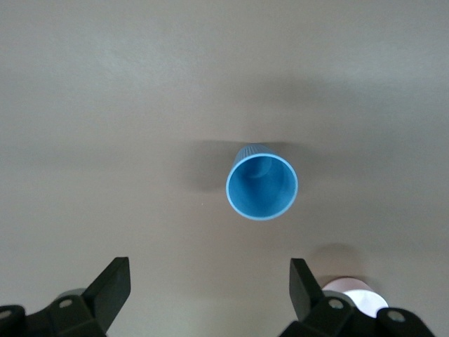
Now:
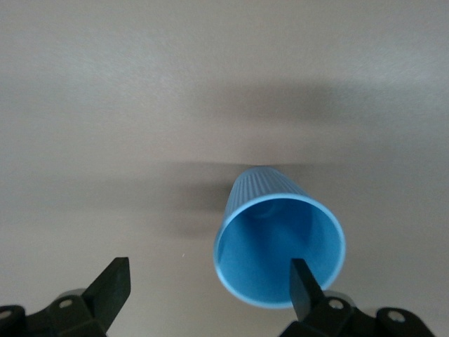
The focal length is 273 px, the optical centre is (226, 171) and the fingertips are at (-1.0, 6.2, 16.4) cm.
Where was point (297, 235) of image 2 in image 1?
[275, 185]
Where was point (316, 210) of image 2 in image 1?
[284, 166]
